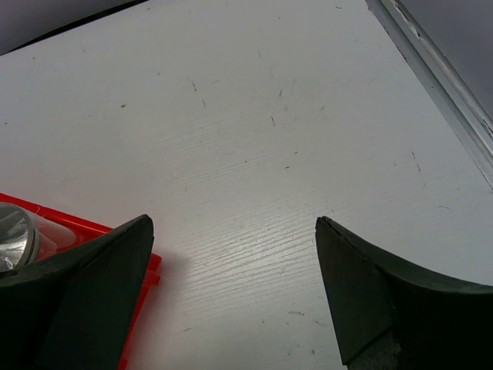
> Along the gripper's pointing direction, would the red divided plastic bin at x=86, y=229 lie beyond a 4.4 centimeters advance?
Yes
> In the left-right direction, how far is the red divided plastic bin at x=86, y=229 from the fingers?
Left 15.0 centimeters
